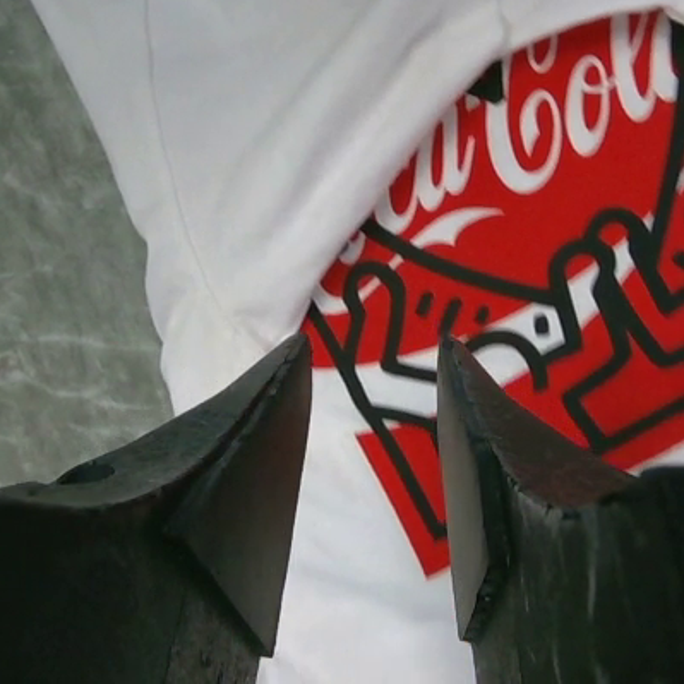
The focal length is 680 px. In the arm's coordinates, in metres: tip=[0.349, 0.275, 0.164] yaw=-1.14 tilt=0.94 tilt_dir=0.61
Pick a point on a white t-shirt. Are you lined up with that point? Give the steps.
White t-shirt: pixel (270, 33)
Going straight down, the gripper lands at: (468, 324)
Offset right in the image ≈ -0.092 m
Offset up in the image ≈ 0.135 m
Image right, in the arm's axes = (cos(yaw), sin(yaw)) = (cos(-1.14), sin(-1.14)) = (0.418, -0.909)
Image up, in the arm's axes = (-sin(yaw), cos(yaw)) = (0.909, 0.418)
Move = offset right × image right + offset up × image up = -0.092 × (0.418, -0.909) + 0.135 × (0.909, 0.418) = (0.084, 0.140) m
Goal = tip + move = (0.349, 0.275) + (0.084, 0.140) = (0.433, 0.415) m
Distance to move = √(0.084² + 0.140²) = 0.163 m
Lined up (within 0.02 m)? 0.163 ≥ 0.02, so no
